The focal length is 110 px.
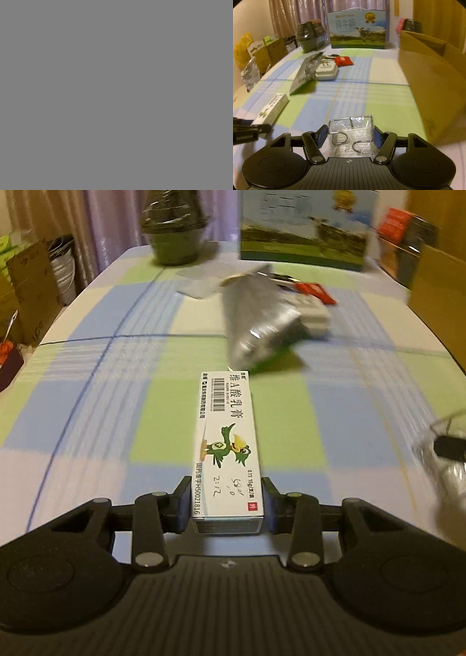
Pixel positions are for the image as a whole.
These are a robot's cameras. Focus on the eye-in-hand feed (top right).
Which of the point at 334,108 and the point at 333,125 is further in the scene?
the point at 334,108

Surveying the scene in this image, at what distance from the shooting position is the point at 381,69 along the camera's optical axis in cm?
34.2

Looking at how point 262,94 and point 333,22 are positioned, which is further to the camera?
point 333,22

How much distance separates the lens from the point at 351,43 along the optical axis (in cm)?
48.8

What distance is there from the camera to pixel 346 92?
273 millimetres

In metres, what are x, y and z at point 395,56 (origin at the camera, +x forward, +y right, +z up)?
(0.415, 0.198, 0.190)

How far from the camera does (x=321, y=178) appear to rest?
0.138ft

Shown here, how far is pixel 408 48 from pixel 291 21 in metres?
1.715

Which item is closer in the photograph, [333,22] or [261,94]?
[261,94]

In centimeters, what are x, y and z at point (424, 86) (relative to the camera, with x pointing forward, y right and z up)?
(18.0, 15.2, 2.9)

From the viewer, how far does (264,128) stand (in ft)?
0.529

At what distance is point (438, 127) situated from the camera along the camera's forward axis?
125 millimetres

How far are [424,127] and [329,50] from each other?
521mm

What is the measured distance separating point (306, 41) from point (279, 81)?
0.256m

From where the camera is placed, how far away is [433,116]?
147 millimetres

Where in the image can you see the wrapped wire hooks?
(352, 132)

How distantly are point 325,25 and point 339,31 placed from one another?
1.030m

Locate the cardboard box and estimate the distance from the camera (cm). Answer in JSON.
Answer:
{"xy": [429, 82], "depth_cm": 15.8}

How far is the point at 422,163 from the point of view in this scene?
4.5 cm
